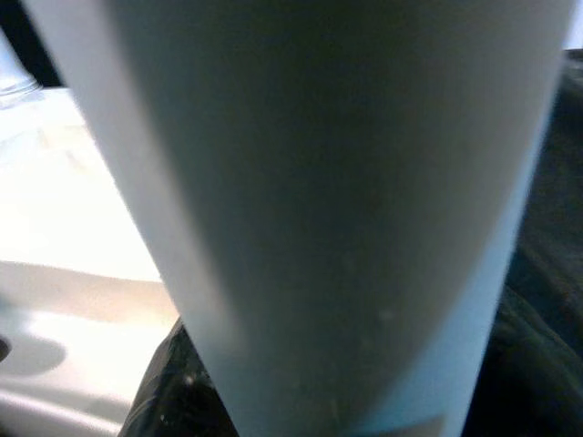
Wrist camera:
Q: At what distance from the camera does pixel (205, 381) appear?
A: Around 61mm.
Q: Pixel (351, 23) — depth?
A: Around 38mm.
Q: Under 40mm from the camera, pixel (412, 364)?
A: No.
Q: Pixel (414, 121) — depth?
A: Around 43mm.
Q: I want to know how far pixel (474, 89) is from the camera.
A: Around 46mm.
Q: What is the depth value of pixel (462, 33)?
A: Around 42mm.
